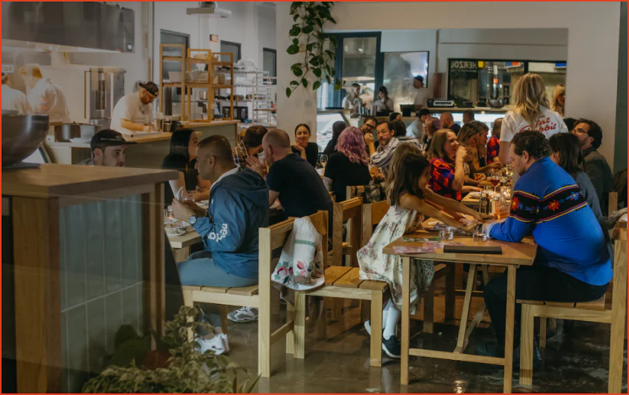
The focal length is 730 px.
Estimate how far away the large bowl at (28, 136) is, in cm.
187.3
